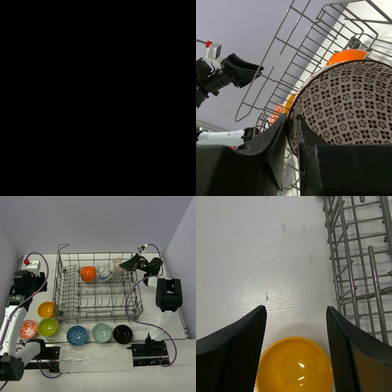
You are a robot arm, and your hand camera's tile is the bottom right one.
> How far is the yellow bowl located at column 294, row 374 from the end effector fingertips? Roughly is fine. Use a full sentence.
The distance separating the yellow bowl located at column 294, row 374 from the fingertips is 22 cm.
